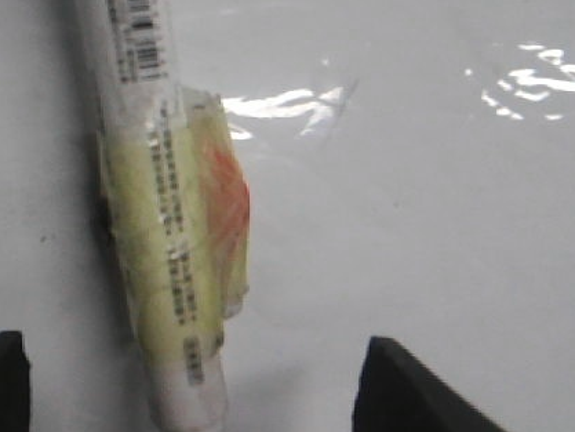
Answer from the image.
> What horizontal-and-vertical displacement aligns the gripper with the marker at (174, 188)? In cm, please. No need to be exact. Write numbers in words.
left zero centimetres, up three centimetres
